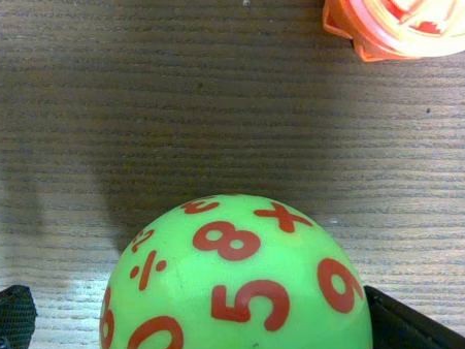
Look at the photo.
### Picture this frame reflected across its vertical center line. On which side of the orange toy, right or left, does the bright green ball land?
Right.

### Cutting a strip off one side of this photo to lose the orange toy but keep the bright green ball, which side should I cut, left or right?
Right.

